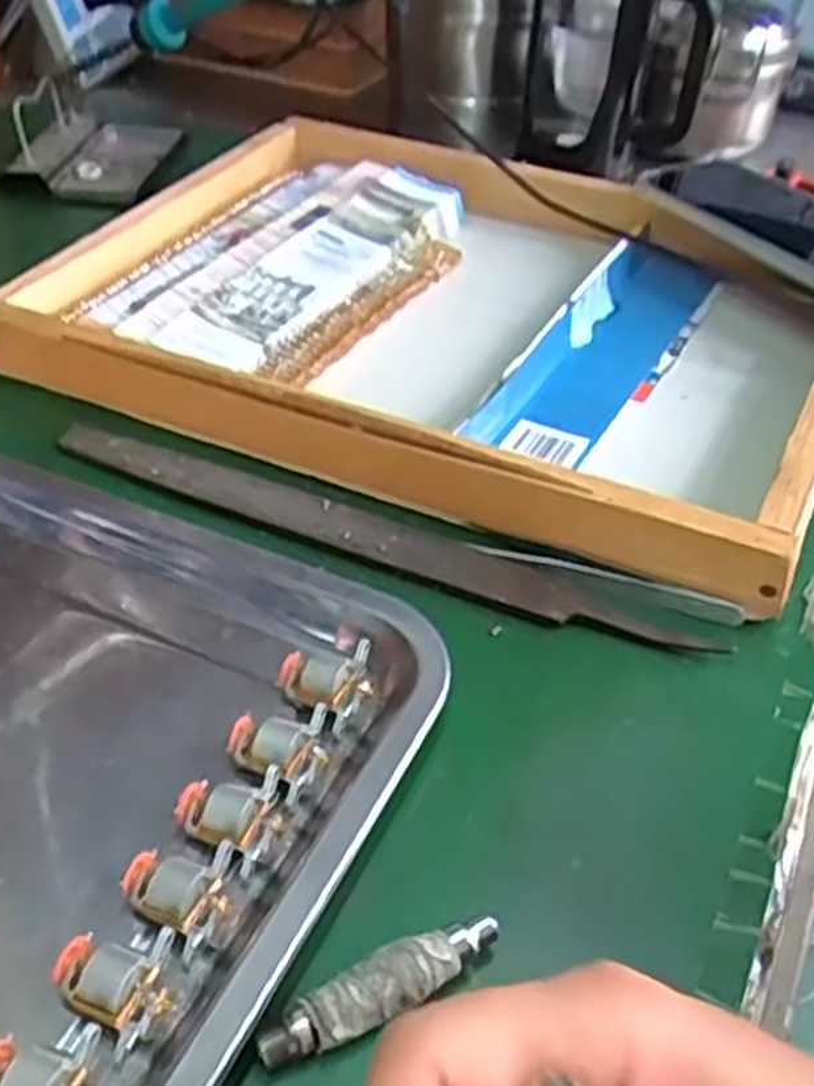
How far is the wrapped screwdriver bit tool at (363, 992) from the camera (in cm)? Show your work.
Edges: (257, 1055), (498, 921)
Real size parallel to the image plane ≈ 7.5 cm
Size in pixels = sqrt((498 - 257)^2 + (1055 - 921)^2) = 276 px
Focal length ≈ 1010 px
Depth = focal length * real size / size in pixels = 1010 * 7.5 / 276 = 27.4 cm
